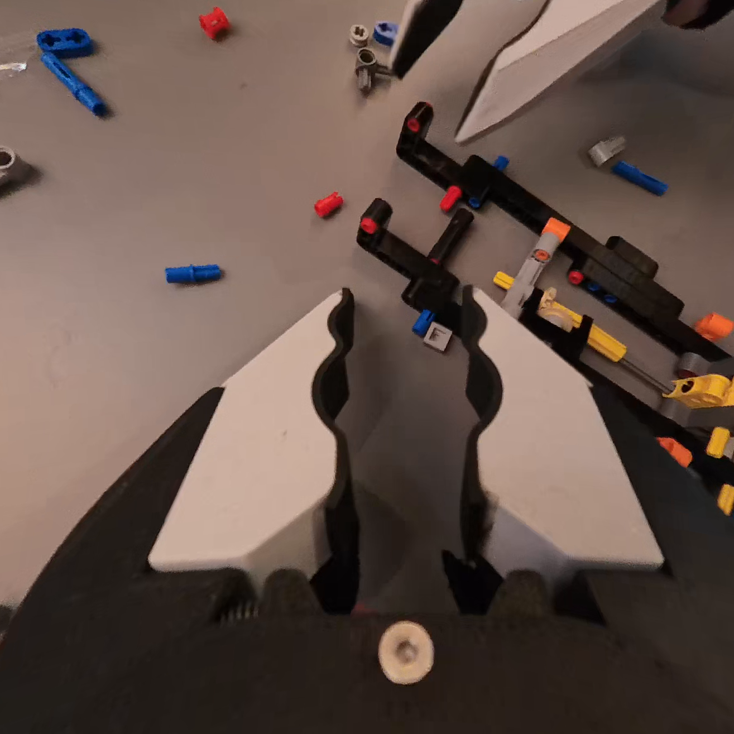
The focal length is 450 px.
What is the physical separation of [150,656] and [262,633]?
12 mm

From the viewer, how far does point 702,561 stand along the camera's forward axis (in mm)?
59

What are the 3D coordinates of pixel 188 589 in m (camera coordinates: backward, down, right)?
(-0.063, 0.029, -0.023)

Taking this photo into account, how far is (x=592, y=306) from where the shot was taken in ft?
0.555

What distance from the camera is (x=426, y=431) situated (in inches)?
6.08

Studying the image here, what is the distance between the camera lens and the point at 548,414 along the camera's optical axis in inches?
3.28

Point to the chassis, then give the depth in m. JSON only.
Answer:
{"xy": [624, 278], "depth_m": 0.162}

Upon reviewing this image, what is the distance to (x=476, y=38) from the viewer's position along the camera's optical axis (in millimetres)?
182

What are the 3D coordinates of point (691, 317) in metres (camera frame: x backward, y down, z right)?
(-0.174, -0.021, 0.137)

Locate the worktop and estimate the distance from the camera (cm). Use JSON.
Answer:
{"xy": [105, 384], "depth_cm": 14.5}

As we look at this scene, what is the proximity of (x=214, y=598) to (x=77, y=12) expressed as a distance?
201 millimetres

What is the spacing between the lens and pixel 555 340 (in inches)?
5.81

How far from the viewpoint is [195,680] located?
2.02 inches

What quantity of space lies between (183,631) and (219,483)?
0.022 metres

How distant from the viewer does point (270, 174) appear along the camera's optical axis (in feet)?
0.528
